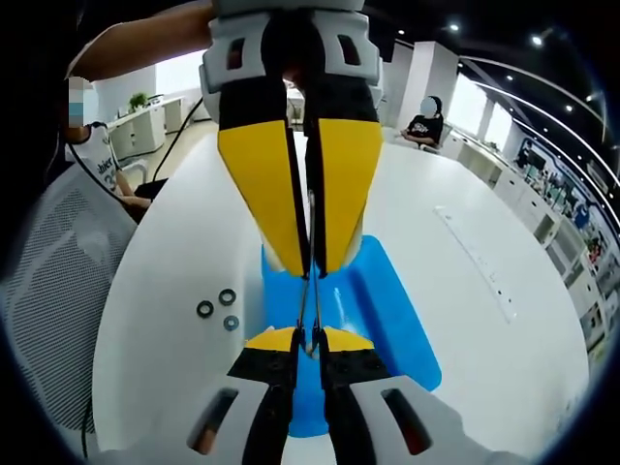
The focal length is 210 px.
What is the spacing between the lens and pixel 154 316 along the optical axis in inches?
6.27

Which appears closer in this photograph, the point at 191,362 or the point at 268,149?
the point at 268,149

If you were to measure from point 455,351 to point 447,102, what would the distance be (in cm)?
466.1

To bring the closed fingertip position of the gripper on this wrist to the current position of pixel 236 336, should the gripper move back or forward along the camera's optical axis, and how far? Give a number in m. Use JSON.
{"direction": "forward", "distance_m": 0.042}

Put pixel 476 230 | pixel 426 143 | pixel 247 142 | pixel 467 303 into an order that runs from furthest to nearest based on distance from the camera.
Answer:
1. pixel 426 143
2. pixel 476 230
3. pixel 467 303
4. pixel 247 142

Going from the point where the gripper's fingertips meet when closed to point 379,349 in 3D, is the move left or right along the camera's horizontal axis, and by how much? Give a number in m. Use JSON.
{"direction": "right", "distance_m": 0.062}

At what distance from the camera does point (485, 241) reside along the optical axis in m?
0.337

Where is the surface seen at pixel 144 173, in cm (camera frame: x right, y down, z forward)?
(-82.3, -31.0, 72.6)

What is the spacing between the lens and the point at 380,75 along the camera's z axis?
0.061 meters

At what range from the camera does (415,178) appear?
1.633 feet

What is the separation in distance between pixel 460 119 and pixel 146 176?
515.6 cm

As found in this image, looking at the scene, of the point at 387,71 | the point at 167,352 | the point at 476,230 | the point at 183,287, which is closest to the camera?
the point at 167,352

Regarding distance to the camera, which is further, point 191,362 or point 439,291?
point 439,291

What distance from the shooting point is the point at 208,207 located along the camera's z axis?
11.78 inches

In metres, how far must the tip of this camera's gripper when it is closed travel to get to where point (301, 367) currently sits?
0.060

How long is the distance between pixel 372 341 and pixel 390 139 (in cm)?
212.8

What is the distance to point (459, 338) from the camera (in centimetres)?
18.0

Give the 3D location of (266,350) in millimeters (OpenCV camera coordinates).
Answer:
(-19, 49, 78)

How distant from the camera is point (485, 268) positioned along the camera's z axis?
273 millimetres

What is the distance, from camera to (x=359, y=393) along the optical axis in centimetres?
5.1

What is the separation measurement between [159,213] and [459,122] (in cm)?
505.9

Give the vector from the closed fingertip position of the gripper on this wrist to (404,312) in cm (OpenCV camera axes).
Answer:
(7.7, 0.5, 3.3)

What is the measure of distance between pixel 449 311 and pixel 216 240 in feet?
1.056

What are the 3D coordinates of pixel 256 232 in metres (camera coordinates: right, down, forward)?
(-0.075, -0.005, 0.272)

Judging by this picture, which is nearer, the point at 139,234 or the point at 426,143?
the point at 139,234

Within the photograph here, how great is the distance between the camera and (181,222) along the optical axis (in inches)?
10.54

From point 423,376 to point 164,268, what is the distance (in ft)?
0.969
